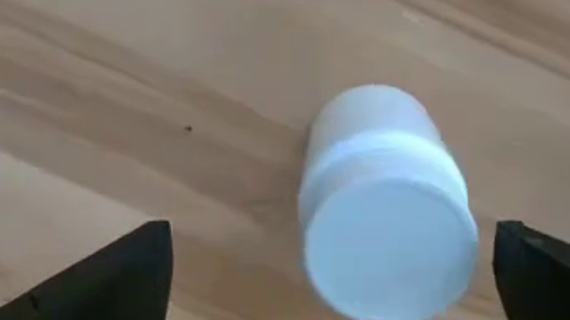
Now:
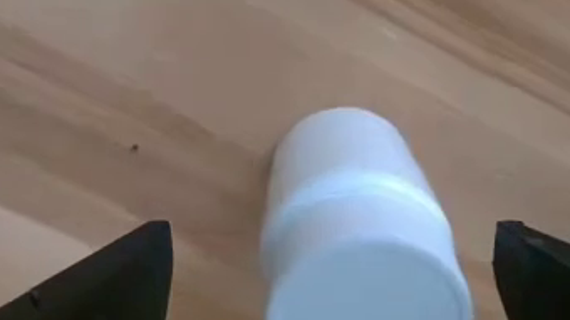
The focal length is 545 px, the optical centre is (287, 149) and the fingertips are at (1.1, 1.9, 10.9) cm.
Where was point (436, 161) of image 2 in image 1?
[455, 127]
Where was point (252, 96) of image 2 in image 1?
[289, 78]
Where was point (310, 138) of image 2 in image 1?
[341, 110]
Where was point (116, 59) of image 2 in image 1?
[171, 52]
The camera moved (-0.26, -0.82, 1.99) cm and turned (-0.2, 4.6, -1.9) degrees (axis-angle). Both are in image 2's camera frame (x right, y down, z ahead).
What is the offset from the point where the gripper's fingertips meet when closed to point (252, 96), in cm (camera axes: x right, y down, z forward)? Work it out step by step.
In image 1: (289, 78)
Lens distortion: small
With the camera's turn undone = (289, 78) rotated by (0.2, -4.6, 1.9) degrees = (248, 75)
Disparity in y = 75 − 96 = -21 px
Pixels from centre = 75 − 149 = -74 px
Depth = (focal length × move down − pixels from centre × move ahead) / disparity = (545 × (-0.82) − (-74) × 1.99) / (-21) = (-446.9 − (-147.26)) / (-21) = -299.64 / (-21) = 14.3 cm
Right of the camera = (x − centre x) × depth / focal length = (252 − 287) × 14.3 / 545 = -0.9 cm
Down from the camera = (y − centre y) × depth / focal length = (96 − 149) × 14.3 / 545 = -1.4 cm
Offset = (right, down, depth) − fingertips = (-0.9, -1.4, 14.3) − (1.1, 1.9, 10.9) = (-2.0, -3.3, 3.4) cm
If I closed now, would that point be between the fingertips? no
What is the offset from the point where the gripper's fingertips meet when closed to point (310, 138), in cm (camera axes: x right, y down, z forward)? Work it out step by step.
In image 1: (341, 110)
Lens distortion: small
With the camera's turn undone = (341, 110) rotated by (0.2, -4.6, 1.9) degrees = (298, 109)
Disparity in y = 109 − 138 = -29 px
Pixels from centre = 109 − 149 = -40 px
Depth = (focal length × move down − pixels from centre × move ahead) / disparity = (545 × (-0.82) − (-40) × 1.99) / (-29) = (-446.9 − (-79.6)) / (-29) = -367.3 / (-29) = 12.7 cm
Right of the camera = (x − centre x) × depth / focal length = (310 − 287) × 12.7 / 545 = 0.5 cm
Down from the camera = (y − centre y) × depth / focal length = (138 − 149) × 12.7 / 545 = -0.3 cm
Offset = (right, down, depth) − fingertips = (0.5, -0.3, 12.7) − (1.1, 1.9, 10.9) = (-0.6, -2.2, 1.8) cm
If I closed now, would that point be between the fingertips? no
